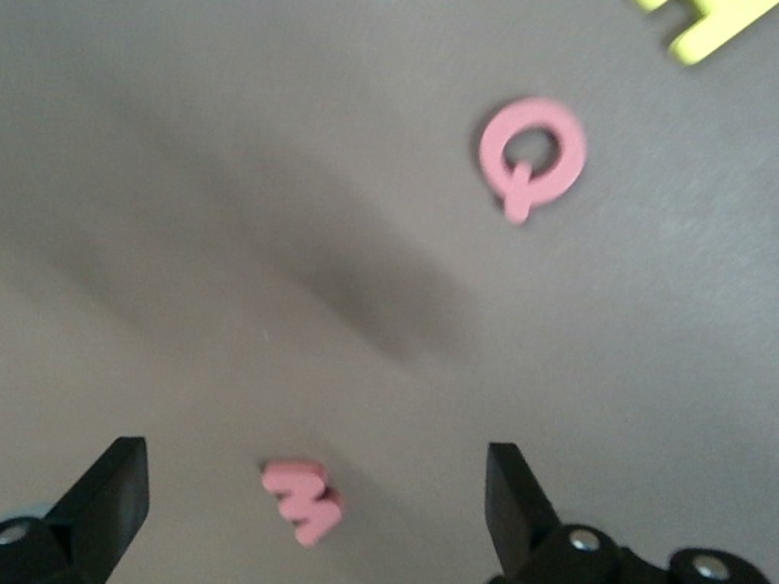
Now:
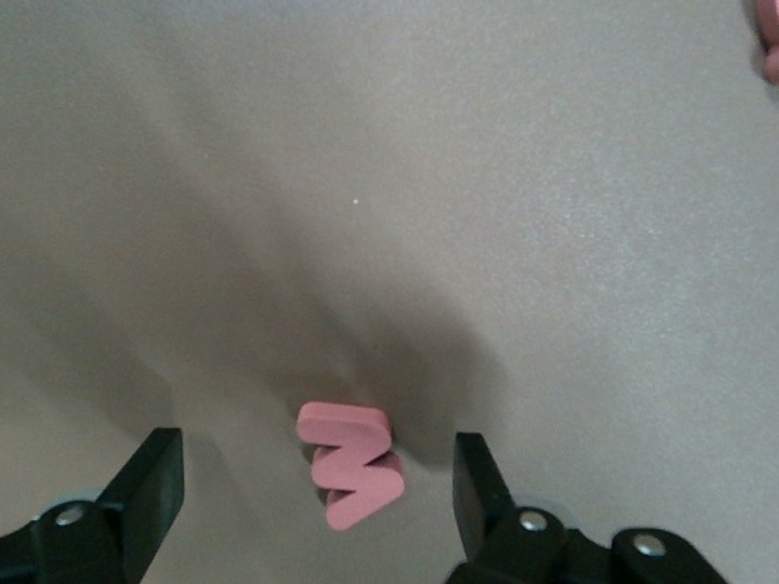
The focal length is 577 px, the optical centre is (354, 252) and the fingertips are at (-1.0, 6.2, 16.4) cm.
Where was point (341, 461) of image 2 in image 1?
[296, 502]
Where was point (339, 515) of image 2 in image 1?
[301, 537]
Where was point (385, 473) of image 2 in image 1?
[326, 506]
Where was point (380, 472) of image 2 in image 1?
[323, 505]
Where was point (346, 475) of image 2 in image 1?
[301, 510]
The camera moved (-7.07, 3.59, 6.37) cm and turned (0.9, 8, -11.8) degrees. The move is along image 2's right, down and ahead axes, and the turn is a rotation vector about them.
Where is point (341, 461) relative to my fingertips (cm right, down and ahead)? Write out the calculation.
Same point in image 1: (296, 502)
Lens distortion: small
With the camera's turn undone = (296, 502) rotated by (-0.9, -8, 11.8) degrees = (159, 494)
Disparity in x = 159 − 341 = -182 px
Pixels from centre = 159 − 354 = -195 px
Depth = (focal length × move right − pixels from centre × move ahead) / disparity = (577 × (-7.07) − (-195) × 6.37) / (-182) = (-4079.39 − (-1242.15)) / (-182) = -2837.24 / (-182) = 15.6 cm
Right of the camera = (x − centre x) × depth / focal length = (341 − 354) × 15.6 / 577 = -0.4 cm
Down from the camera = (y − centre y) × depth / focal length = (461 − 252) × 15.6 / 577 = 5.7 cm
From the fingertips = (right, down, depth) − fingertips = (-0.4, 5.7, 15.6) − (-1.0, 6.2, 16.4) = (0.6, -0.5, -0.8) cm
Between the fingers? yes
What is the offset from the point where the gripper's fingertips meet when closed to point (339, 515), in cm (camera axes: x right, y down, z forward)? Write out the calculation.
Same point in image 1: (301, 537)
Lens distortion: small
With the camera's turn undone = (301, 537) rotated by (-0.9, -8, 11.8) degrees = (157, 531)
Disparity in x = 157 − 339 = -182 px
Pixels from centre = 157 − 354 = -197 px
Depth = (focal length × move right − pixels from centre × move ahead) / disparity = (577 × (-7.07) − (-197) × 6.37) / (-182) = (-4079.39 − (-1254.89)) / (-182) = -2824.5 / (-182) = 15.5 cm
Right of the camera = (x − centre x) × depth / focal length = (339 − 354) × 15.5 / 577 = -0.4 cm
Down from the camera = (y − centre y) × depth / focal length = (515 − 252) × 15.5 / 577 = 7.1 cm
From the fingertips = (right, down, depth) − fingertips = (-0.4, 7.1, 15.5) − (-1.0, 6.2, 16.4) = (0.6, 0.9, -0.9) cm
Between the fingers? yes
